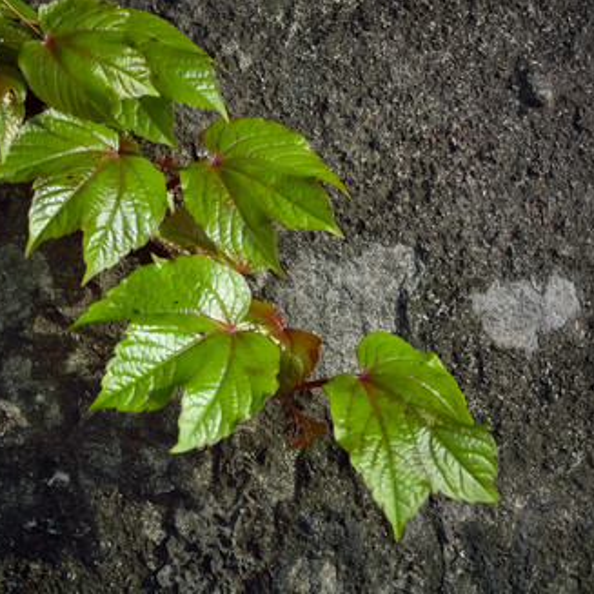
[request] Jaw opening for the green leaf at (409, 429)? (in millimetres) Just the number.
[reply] 52
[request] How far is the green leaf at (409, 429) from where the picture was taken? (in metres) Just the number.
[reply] 0.509
